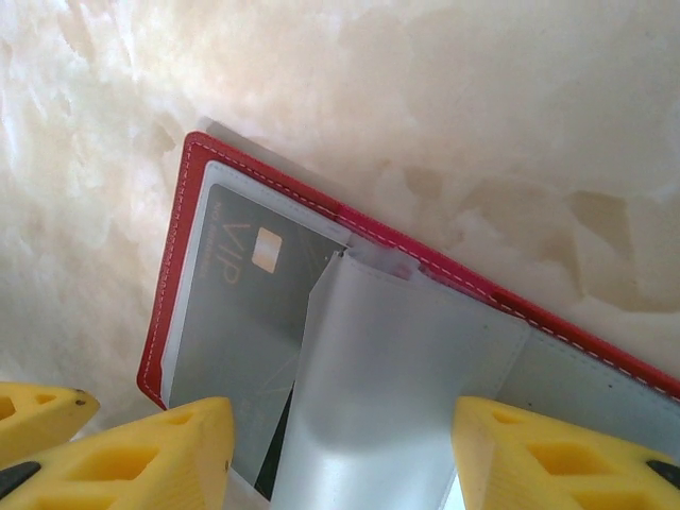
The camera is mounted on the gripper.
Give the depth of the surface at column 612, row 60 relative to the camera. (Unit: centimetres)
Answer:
Roughly 7.5 centimetres from the viewpoint.
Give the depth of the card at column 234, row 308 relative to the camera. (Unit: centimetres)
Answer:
Roughly 12.6 centimetres from the viewpoint.
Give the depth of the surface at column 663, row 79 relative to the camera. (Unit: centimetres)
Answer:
Roughly 7.2 centimetres from the viewpoint.
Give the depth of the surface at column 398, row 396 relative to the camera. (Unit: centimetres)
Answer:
Roughly 9.9 centimetres from the viewpoint.
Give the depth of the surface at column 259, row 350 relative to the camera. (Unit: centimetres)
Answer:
Roughly 12.2 centimetres from the viewpoint.
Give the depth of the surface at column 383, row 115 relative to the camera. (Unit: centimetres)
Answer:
Roughly 10.0 centimetres from the viewpoint.
